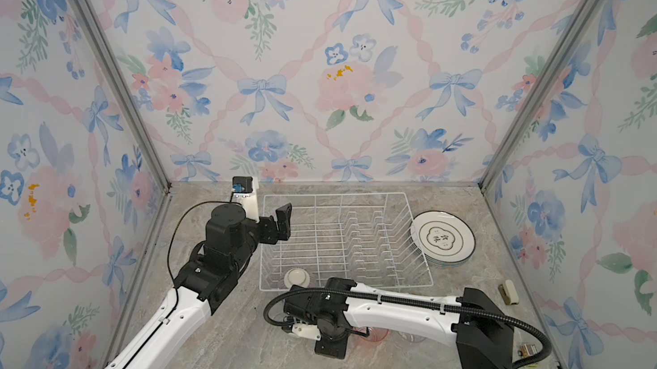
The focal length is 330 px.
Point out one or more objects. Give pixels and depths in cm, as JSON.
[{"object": "front white plate", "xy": [442, 236], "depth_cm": 104.8}, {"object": "white wire dish rack", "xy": [366, 240], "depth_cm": 108.1}, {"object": "small toy car", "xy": [526, 351], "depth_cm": 82.7}]
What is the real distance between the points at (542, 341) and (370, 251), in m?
0.628
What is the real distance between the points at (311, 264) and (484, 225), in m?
0.601
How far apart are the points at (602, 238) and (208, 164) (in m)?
1.145
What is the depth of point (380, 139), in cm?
112.1
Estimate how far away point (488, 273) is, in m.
1.003
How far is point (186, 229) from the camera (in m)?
1.100
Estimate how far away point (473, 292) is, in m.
0.490
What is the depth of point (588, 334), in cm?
81.1
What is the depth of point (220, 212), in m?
0.560
